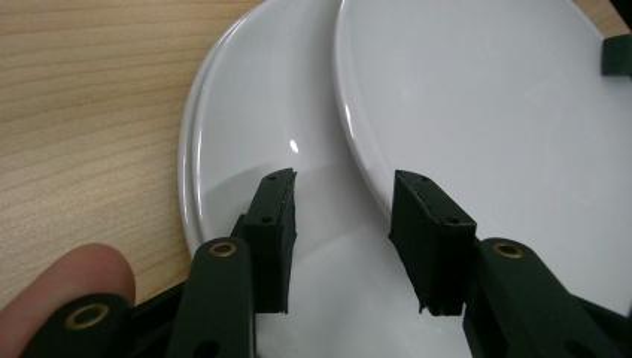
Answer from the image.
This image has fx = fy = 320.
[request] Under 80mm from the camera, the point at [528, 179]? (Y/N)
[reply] N
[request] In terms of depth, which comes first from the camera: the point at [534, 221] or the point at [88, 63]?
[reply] the point at [88, 63]
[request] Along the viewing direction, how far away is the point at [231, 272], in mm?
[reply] Its depth is about 62mm.
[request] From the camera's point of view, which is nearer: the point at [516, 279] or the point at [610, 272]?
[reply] That's the point at [516, 279].
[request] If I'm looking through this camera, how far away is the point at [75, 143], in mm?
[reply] Somewhere near 104mm.
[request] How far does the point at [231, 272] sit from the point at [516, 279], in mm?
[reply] It comes to 54mm.
